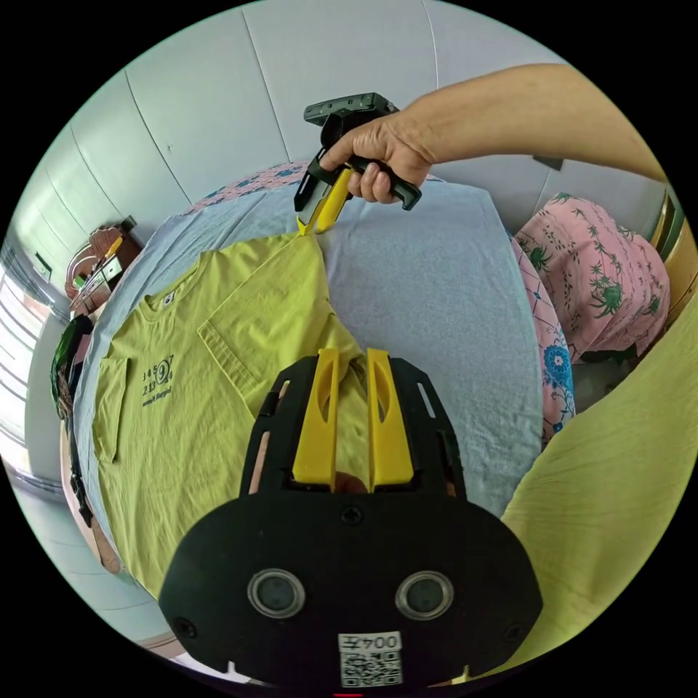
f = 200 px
(1) What is the true 3D distance from point x=499, y=273 to point x=402, y=483? No need to be exact. Write numbers in words.
Solution: Four hundred twenty-six millimetres
(2) Quick one: depth of point x=434, y=531? No need to be exact. Write numbers in words.
Solution: Forty-one millimetres
(3) Compared with point x=190, y=235, is point x=446, y=355 closer to the camera?
Solution: Yep
(4) How much is the distance from point x=522, y=292 to point x=434, y=531? No need to be exact. Write numbers in words.
Solution: Four hundred twenty-six millimetres
